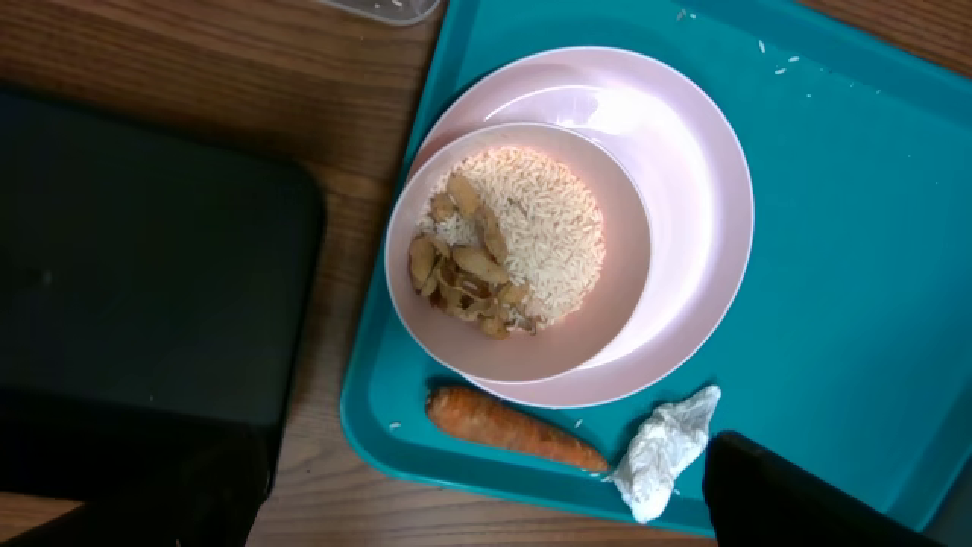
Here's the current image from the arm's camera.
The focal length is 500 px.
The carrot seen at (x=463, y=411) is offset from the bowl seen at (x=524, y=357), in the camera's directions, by 3.1 cm to the left, 3.1 cm down and 1.4 cm forward.
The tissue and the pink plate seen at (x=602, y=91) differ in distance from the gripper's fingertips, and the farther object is the tissue.
